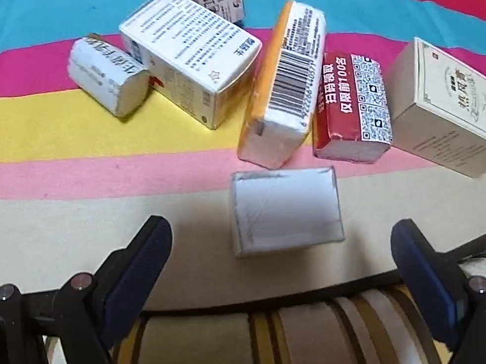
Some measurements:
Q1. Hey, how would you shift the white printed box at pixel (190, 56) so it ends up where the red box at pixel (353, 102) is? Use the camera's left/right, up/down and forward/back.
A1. right by 77 mm, then down by 18 mm, then forward by 24 mm

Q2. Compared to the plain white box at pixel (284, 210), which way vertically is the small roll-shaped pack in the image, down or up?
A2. up

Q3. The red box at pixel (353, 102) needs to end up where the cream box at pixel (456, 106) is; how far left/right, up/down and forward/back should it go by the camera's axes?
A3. right by 58 mm, then down by 1 mm, then back by 7 mm

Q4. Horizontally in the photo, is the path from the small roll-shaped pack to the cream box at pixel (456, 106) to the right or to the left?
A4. right

